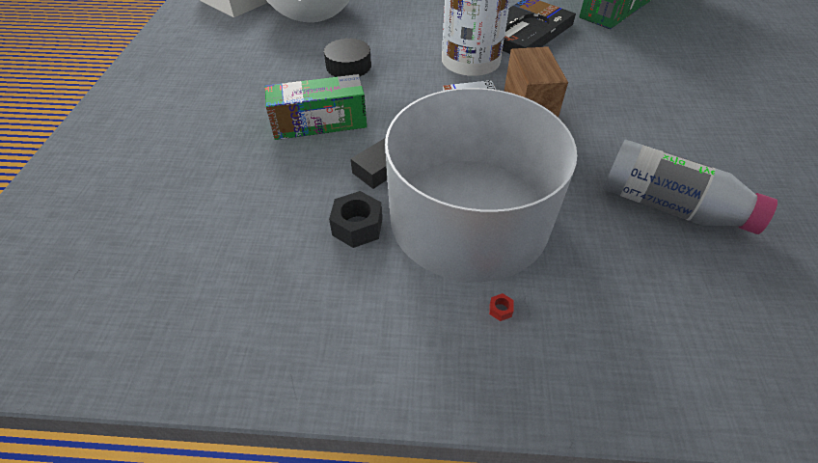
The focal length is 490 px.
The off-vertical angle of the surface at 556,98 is 0 deg.
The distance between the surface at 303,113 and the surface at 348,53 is 12.3 centimetres.
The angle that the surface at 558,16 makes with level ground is 0 deg.
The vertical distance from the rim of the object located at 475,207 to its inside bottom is 7.6 centimetres.
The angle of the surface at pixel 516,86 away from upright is 0 deg.
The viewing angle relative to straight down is 40 deg.
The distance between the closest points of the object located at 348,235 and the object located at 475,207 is 0.6 centimetres.
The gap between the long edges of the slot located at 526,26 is 3.6 centimetres.
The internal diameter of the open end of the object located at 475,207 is 13.3 centimetres.
